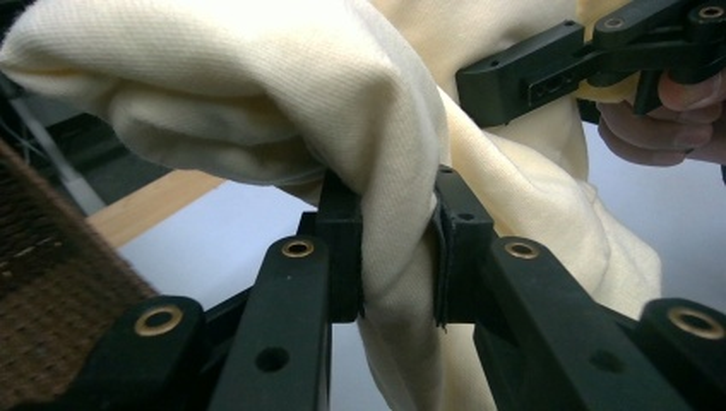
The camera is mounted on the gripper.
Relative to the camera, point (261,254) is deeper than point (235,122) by 27.9 cm.
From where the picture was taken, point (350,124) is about 7.4 cm away.
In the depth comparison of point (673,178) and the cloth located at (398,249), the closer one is the cloth located at (398,249).
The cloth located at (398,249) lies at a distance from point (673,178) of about 50.0 cm.
